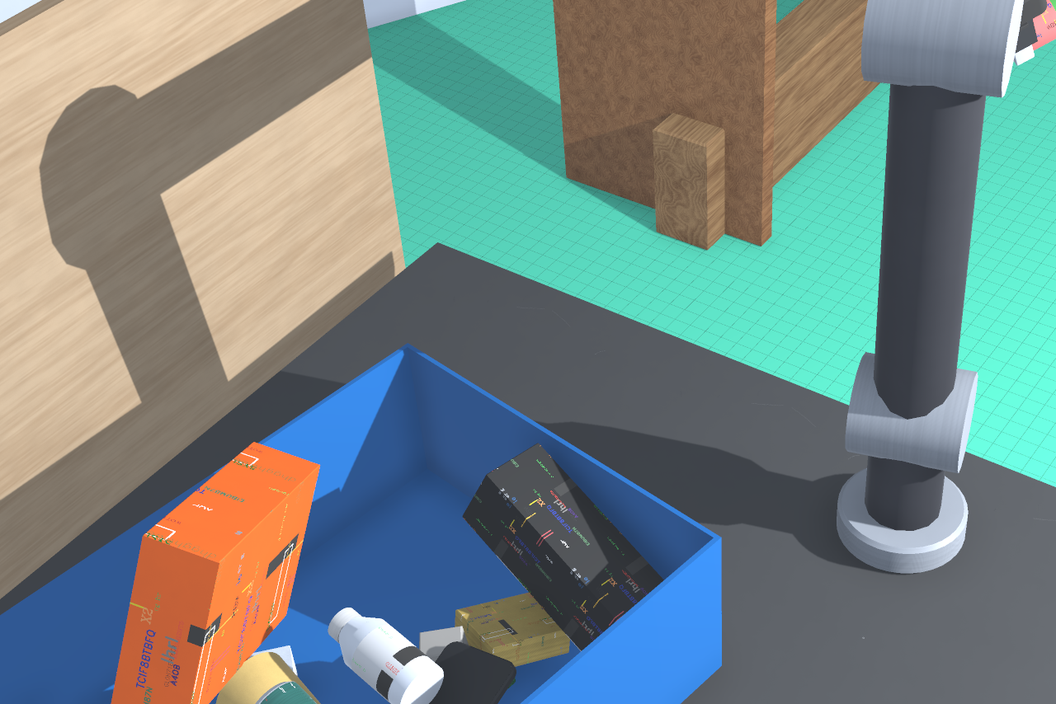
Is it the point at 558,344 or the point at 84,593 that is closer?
the point at 84,593

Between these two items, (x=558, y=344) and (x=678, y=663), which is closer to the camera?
(x=678, y=663)

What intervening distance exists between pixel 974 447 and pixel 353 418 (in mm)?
1308

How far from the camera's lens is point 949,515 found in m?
1.570

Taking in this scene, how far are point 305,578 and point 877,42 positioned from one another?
0.777 m

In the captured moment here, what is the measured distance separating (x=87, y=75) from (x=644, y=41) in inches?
58.21

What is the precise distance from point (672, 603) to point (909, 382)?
0.938 ft

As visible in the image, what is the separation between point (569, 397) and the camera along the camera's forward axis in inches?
70.64

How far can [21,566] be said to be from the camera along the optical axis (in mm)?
1748

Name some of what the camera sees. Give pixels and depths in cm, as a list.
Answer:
- bottle [385, 659]: 136.8 cm

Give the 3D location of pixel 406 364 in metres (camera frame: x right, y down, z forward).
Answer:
(-0.120, 0.013, 1.625)

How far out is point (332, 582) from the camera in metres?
1.610

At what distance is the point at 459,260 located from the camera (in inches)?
78.80

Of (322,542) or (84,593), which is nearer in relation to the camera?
(84,593)

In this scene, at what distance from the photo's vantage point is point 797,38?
3.118 m

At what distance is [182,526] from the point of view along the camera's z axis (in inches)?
50.77

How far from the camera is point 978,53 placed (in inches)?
46.08

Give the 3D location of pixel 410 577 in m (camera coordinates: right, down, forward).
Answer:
(-0.115, 0.221, 1.607)
